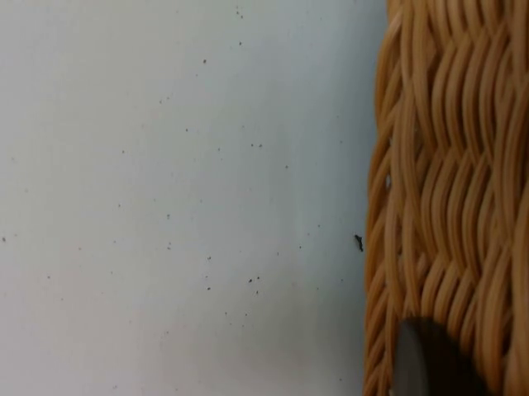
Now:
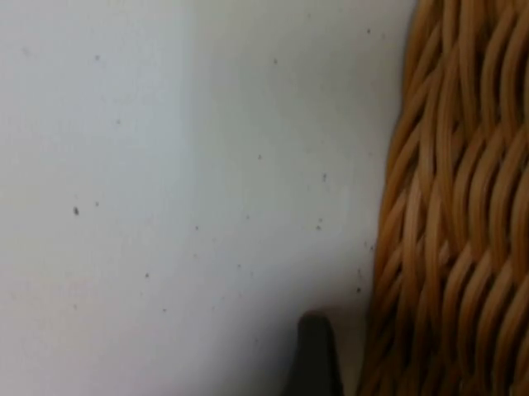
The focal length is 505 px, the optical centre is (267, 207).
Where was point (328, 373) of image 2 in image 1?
on the gripper
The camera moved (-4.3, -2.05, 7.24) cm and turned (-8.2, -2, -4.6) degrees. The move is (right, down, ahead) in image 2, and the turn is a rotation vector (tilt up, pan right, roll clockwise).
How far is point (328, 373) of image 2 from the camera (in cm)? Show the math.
Same point in image 1: it moves with the camera, so can't triangulate
Depth by eye: about 8.8 cm
